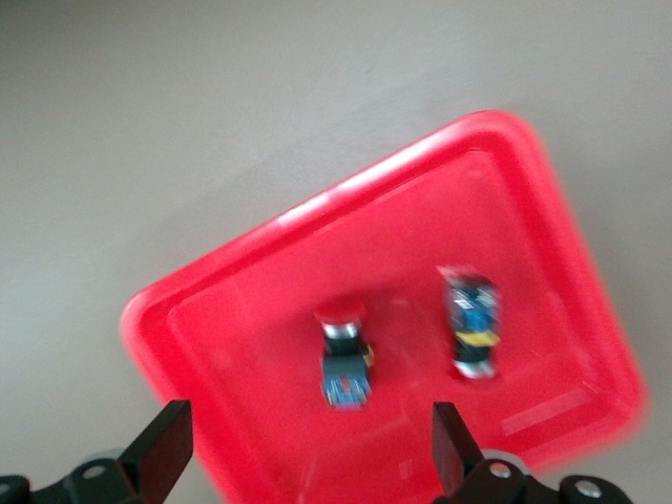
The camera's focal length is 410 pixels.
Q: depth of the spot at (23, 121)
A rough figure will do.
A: 31 cm
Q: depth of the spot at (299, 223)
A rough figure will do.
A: 28 cm
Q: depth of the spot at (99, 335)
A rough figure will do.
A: 33 cm
